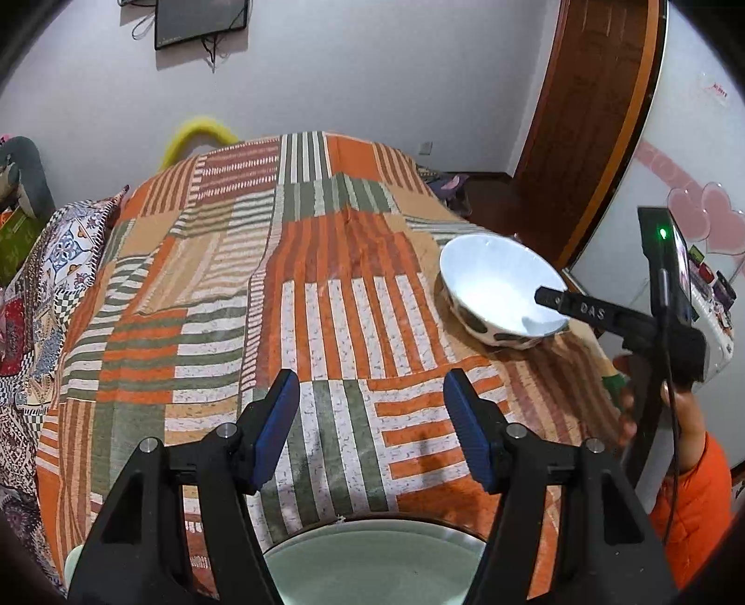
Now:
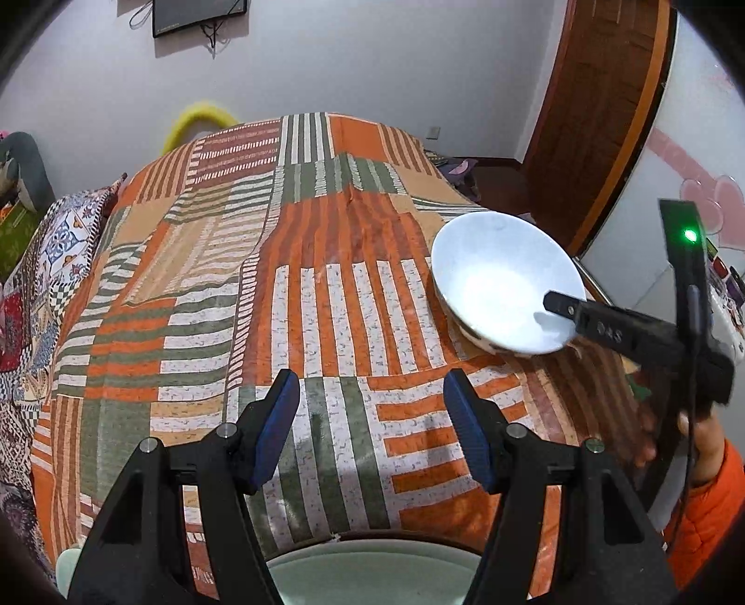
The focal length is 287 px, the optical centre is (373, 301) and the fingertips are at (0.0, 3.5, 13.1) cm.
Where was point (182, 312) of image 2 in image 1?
[194, 322]
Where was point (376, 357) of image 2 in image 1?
[374, 362]
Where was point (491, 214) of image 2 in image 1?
[484, 237]
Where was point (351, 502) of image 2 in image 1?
[354, 488]
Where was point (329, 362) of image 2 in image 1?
[333, 367]
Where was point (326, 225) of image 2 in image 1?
[326, 244]
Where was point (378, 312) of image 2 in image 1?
[375, 323]
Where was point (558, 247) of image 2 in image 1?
[545, 263]
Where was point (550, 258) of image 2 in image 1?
[538, 271]
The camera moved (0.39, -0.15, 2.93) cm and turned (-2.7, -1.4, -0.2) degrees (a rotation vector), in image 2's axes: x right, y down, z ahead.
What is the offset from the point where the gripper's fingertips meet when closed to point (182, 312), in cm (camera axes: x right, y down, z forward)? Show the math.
In image 1: (194, 322)
Lens distortion: too large to triangulate
Depth ≈ 22.6 cm
Right of the camera ≈ -18.0 cm
Down from the camera ≈ 1.1 cm
From the fingertips = (right, down, depth) - fingertips = (-18.0, 1.1, 22.6) - (0.0, 3.5, 13.1) = (-18.0, -2.4, 9.5) cm
Would the fingertips close on that exact spot? no
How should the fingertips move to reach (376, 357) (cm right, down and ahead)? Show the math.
In image 1: (374, 362)
Lens distortion: small
Without the rotation = (374, 362) rotated by (2.7, 1.4, 0.2) degrees = (381, 348)
Shift in y = 348 - 357 = -9 px, too small to triangulate
Depth ≈ 20.6 cm
Right of the camera = (x - centre x) · depth / focal length = (376 - 373) · 20.6 / 287 = 0.2 cm
Down from the camera = (y - centre y) · depth / focal length = (357 - 301) · 20.6 / 287 = 4.0 cm
From the fingertips = (right, down, depth) - fingertips = (0.2, 4.0, 20.6) - (0.0, 3.5, 13.1) = (0.2, 0.5, 7.5) cm
Would the fingertips close on that exact spot? no
